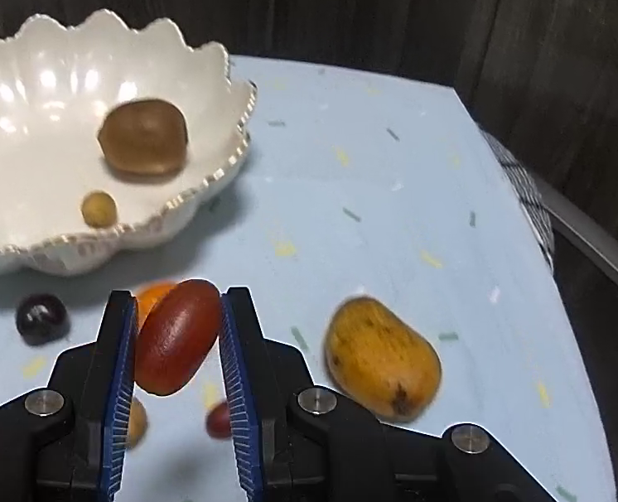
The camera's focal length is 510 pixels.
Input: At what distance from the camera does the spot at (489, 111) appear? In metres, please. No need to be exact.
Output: 0.53 m
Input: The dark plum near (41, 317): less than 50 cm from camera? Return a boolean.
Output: true
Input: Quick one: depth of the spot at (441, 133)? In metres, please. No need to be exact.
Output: 0.44 m
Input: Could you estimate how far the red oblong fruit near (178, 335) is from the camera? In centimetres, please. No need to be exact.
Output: 11 cm
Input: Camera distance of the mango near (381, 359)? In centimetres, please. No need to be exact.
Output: 25 cm
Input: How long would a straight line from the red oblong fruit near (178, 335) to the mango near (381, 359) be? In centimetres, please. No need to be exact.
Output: 15 cm
